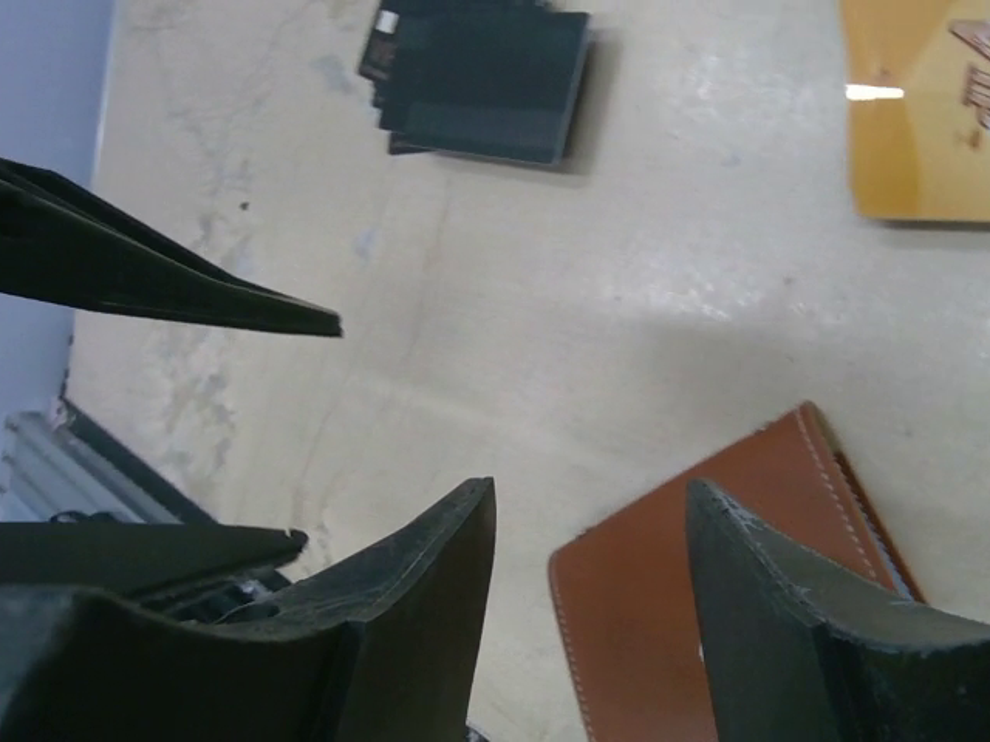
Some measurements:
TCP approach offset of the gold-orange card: 8.6 centimetres
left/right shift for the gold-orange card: right 9.8 centimetres
